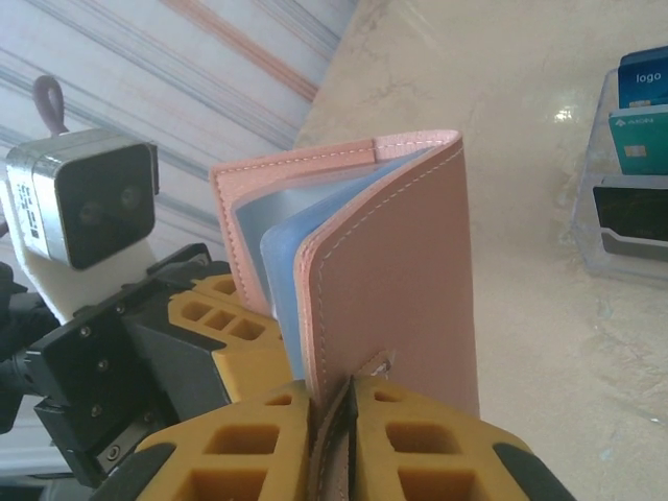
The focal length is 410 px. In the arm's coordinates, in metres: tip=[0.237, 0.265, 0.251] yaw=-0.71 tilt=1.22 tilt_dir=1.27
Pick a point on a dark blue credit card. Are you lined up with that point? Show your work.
Dark blue credit card: pixel (643, 70)
Going straight down, the gripper lands at: (652, 465)
Error right in the picture ≈ 0.085 m, ignoring height (the point only appears left of the landing spot because of the viewpoint)
Error up in the picture ≈ 0.193 m
Picture right, in the arm's axes = (cos(yaw), sin(yaw)) = (cos(-0.71), sin(-0.71)) = (0.758, -0.652)
Picture up, in the arm's axes = (-sin(yaw), cos(yaw)) = (0.652, 0.758)
Move = error right × picture right + error up × picture up = 0.085 × (0.758, -0.652) + 0.193 × (0.652, 0.758) = (0.190, 0.091) m
Goal = tip + move = (0.237, 0.265) + (0.190, 0.091) = (0.427, 0.356) m
Distance to move = √(0.190² + 0.091²) = 0.211 m
Lined up (within 0.02 m)? 0.211 ≥ 0.02, so no
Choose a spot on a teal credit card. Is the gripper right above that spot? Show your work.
Teal credit card: pixel (639, 129)
Going straight down, the gripper lands at: (652, 465)
Error right in the picture ≈ 0.070 m, ignoring height (the point only appears left of the landing spot because of the viewpoint)
Error up in the picture ≈ 0.164 m
Picture right, in the arm's axes = (cos(yaw), sin(yaw)) = (cos(-0.71), sin(-0.71)) = (0.758, -0.652)
Picture up, in the arm's axes = (-sin(yaw), cos(yaw)) = (0.652, 0.758)
Move = error right × picture right + error up × picture up = 0.070 × (0.758, -0.652) + 0.164 × (0.652, 0.758) = (0.160, 0.079) m
Goal = tip + move = (0.237, 0.265) + (0.160, 0.079) = (0.397, 0.344) m
Distance to move = √(0.160² + 0.079²) = 0.178 m
Lined up (within 0.02 m)? 0.178 ≥ 0.02, so no
